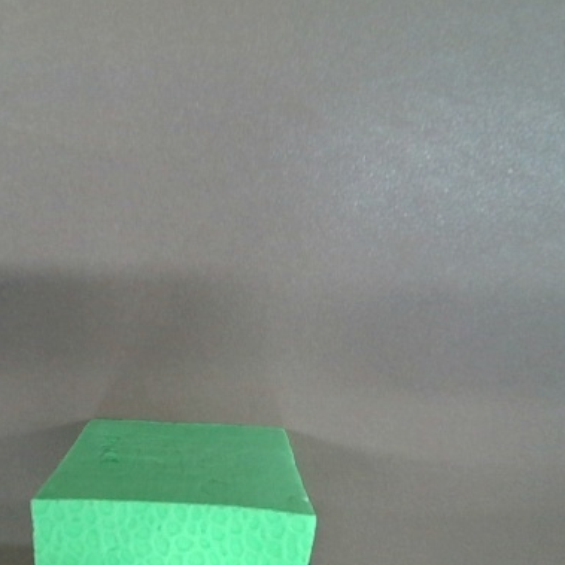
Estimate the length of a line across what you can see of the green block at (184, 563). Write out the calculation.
True size ≈ 5.8 cm
Edges: (36, 563), (307, 563)
Apparent size = 307 - 36 = 271 px
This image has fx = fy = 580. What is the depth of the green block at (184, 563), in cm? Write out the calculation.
Depth = focal length · true size / apparent size = 580 · 5.8 / 271 = 12.4 cm
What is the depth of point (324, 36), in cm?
15.6
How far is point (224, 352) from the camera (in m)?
0.172
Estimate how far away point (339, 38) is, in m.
0.156
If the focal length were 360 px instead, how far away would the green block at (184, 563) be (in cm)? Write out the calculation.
Depth = focal length · true size / apparent size = 360 · 5.8 / 271 = 7.7 cm
